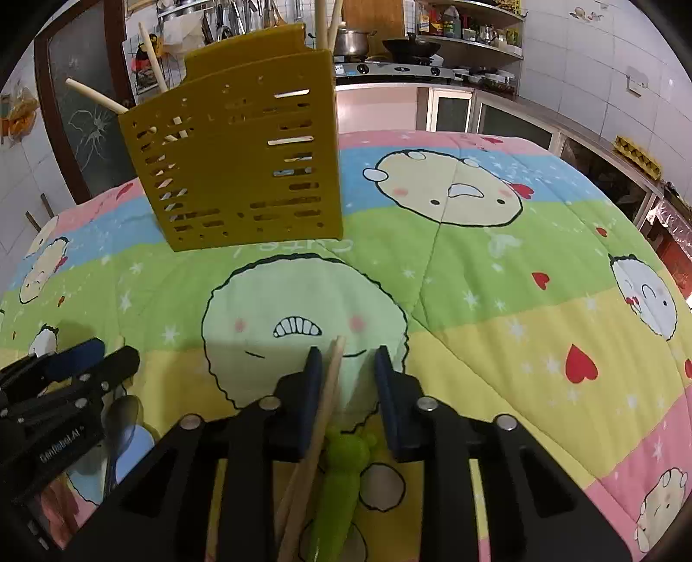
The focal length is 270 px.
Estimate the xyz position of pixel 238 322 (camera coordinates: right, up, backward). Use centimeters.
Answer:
(-6.2, -2.2, -14.2)

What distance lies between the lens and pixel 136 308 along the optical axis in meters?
0.153

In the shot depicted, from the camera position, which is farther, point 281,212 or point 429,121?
point 429,121

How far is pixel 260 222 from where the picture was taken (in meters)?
0.181

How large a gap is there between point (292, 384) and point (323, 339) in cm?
4.5

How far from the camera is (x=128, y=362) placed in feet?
0.384

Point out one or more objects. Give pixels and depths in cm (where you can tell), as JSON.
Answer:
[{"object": "green-handled utensil", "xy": [341, 471], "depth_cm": 8.7}, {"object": "yellow slotted utensil holder", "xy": [242, 172], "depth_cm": 15.2}, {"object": "metal spoon", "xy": [121, 415]}, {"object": "cartoon quilt", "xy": [497, 324], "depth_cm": 13.1}]

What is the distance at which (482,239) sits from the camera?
0.174 m

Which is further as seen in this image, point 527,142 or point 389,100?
point 389,100

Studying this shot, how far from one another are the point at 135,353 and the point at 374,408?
14.7cm

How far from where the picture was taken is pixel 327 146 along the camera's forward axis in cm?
14.3

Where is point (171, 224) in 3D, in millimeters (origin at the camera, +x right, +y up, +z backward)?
(-141, 48, -177)

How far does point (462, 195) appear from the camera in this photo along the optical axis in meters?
0.213

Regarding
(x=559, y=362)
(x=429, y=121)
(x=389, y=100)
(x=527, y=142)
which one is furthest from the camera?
(x=429, y=121)

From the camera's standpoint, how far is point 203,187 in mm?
156

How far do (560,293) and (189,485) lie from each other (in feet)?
0.683

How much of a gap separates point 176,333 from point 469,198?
248mm

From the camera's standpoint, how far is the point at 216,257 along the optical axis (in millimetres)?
180
